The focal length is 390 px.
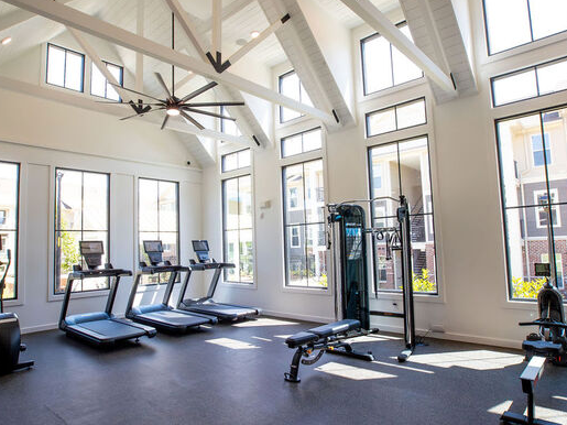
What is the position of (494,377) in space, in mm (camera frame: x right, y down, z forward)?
(2381, 1855, 4377)

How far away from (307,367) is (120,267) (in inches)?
214

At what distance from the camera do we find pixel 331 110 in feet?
23.6

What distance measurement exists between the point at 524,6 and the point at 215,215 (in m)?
7.48

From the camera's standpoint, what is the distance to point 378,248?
7123mm

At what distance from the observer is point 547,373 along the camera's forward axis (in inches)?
175

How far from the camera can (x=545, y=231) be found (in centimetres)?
583

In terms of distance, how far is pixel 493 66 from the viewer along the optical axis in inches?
230

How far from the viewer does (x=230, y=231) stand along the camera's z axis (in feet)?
32.0

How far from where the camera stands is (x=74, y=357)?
5.62 metres

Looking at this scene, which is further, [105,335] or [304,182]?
[304,182]

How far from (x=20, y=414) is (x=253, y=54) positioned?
7.49 meters

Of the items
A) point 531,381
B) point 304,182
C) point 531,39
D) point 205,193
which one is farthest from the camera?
point 205,193

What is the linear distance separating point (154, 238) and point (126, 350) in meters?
3.79

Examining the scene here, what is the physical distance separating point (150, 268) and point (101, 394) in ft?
12.5

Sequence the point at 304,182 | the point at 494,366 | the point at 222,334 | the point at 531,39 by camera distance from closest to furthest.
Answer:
the point at 494,366 < the point at 531,39 < the point at 222,334 < the point at 304,182

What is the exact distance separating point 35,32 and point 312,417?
7.60 m

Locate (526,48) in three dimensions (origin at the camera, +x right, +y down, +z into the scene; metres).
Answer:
(3.48, -2.34, 5.57)

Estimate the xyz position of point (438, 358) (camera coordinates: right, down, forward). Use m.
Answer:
(2.04, 1.92, 5.10)

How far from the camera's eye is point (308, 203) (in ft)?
26.7

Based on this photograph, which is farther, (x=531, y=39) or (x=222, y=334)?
(x=222, y=334)

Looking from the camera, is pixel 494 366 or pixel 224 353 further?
pixel 224 353

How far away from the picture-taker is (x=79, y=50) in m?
8.50
